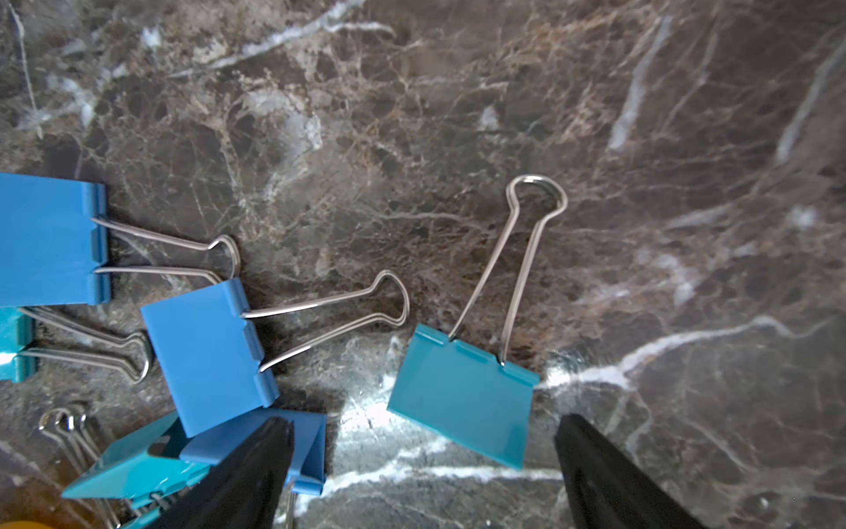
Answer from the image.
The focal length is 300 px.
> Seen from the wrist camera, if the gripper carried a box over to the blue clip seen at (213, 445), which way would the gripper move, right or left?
left
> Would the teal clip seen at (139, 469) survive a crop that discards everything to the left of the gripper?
no
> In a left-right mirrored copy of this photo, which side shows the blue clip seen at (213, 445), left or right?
right
